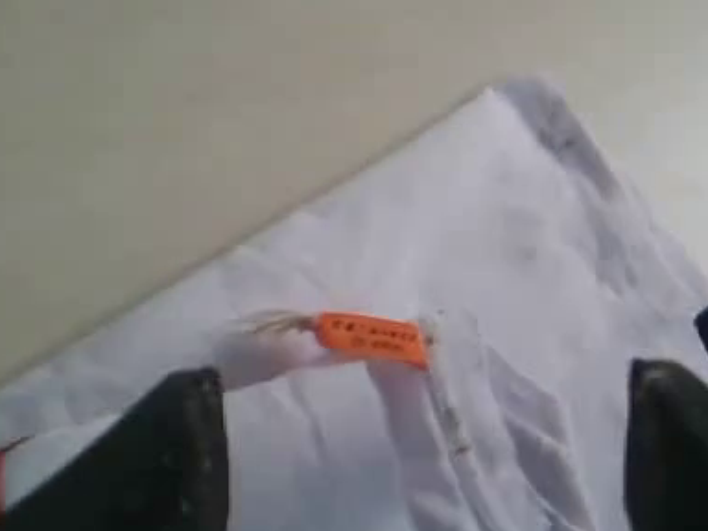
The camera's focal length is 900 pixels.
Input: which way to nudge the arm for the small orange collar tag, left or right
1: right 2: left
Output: 2
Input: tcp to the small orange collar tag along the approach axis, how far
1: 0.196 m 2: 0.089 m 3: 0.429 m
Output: 1
